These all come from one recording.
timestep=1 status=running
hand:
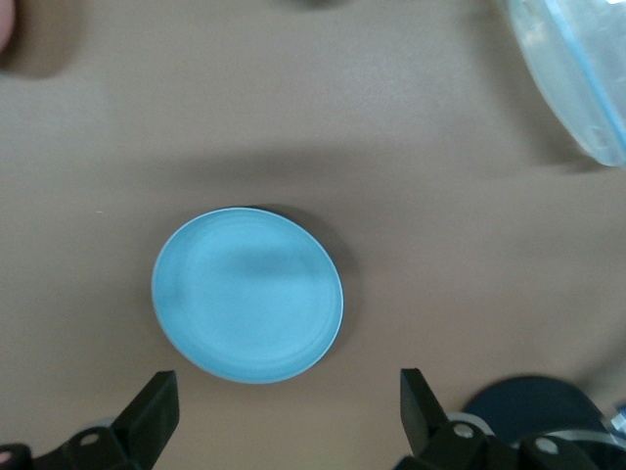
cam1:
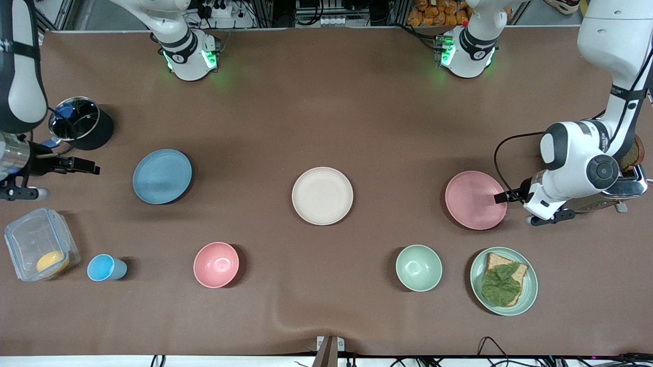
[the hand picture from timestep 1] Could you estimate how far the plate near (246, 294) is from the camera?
41.5cm
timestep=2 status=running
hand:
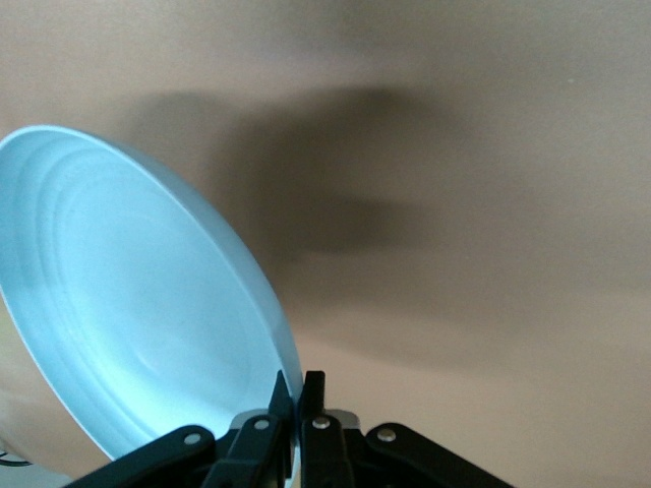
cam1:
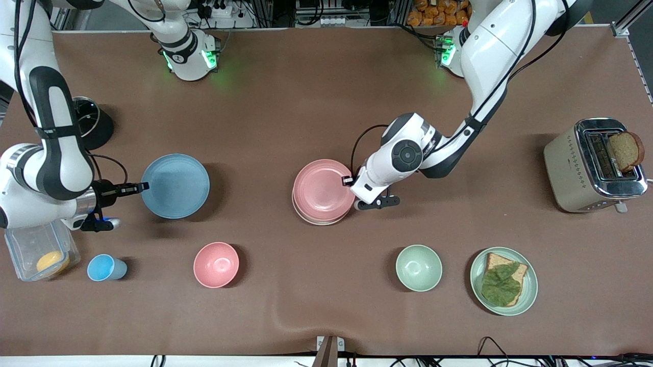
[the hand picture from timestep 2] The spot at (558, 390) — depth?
27.3cm
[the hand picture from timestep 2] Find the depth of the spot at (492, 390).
29.3cm
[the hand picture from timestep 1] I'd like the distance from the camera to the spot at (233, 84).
35.1cm
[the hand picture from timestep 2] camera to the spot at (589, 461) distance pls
30.2cm
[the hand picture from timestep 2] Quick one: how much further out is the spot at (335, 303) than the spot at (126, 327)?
7.8cm
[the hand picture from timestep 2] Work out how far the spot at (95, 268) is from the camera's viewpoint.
20.5cm
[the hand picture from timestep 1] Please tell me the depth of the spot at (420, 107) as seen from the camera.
34.4cm
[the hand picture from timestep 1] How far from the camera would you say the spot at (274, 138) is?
36.3cm
